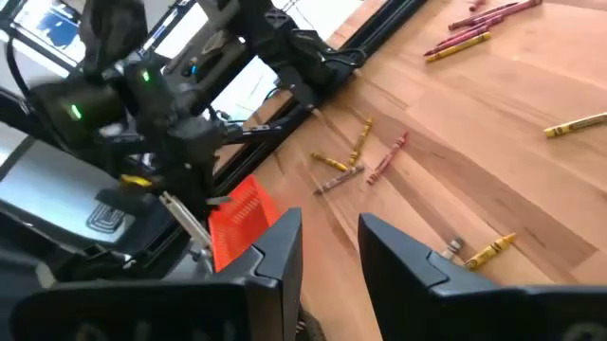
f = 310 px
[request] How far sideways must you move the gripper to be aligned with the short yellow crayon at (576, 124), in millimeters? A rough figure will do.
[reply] 255 millimeters right
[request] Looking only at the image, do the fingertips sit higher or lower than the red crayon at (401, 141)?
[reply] lower
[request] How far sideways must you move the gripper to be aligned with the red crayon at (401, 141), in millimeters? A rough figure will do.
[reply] 119 millimeters right
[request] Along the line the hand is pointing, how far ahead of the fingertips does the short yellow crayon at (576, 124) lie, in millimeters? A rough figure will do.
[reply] roughly 205 millimeters
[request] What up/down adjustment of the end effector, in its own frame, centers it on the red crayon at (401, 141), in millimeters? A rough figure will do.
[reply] 57 millimeters down
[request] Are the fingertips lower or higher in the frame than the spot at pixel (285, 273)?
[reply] higher
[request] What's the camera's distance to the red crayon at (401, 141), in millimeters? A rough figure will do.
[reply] roughly 433 millimeters
